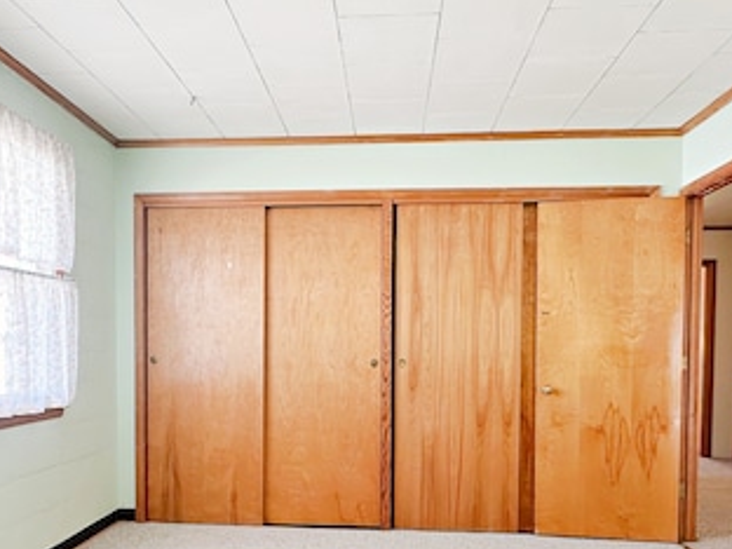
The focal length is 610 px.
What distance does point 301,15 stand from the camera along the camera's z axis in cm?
256

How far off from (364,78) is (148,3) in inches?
41.6

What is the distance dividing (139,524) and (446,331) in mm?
2277

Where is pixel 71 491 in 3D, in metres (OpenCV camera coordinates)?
(-1.63, 1.20, 3.15)

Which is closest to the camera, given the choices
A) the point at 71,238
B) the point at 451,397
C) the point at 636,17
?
the point at 636,17

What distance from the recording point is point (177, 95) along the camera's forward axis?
3281mm

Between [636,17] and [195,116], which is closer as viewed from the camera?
[636,17]

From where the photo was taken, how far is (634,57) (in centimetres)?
296

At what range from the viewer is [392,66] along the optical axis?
3009 millimetres

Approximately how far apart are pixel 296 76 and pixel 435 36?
713mm

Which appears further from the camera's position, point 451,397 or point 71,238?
point 451,397

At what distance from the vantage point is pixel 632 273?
145 inches

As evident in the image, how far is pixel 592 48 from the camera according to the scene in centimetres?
286

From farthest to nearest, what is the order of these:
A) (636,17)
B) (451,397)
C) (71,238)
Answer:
(451,397), (71,238), (636,17)

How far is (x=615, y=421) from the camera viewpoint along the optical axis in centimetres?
357

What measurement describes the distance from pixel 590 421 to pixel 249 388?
2056mm

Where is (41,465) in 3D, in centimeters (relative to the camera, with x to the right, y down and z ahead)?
(-162, 96, 287)

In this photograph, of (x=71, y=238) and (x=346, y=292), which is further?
(x=346, y=292)

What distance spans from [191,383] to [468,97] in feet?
7.55

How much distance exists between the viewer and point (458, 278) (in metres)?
3.80

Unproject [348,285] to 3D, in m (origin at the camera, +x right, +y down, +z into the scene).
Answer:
(-0.12, 0.09, 3.83)

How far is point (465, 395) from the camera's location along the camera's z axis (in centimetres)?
370

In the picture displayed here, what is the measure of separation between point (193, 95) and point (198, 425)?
6.29 ft
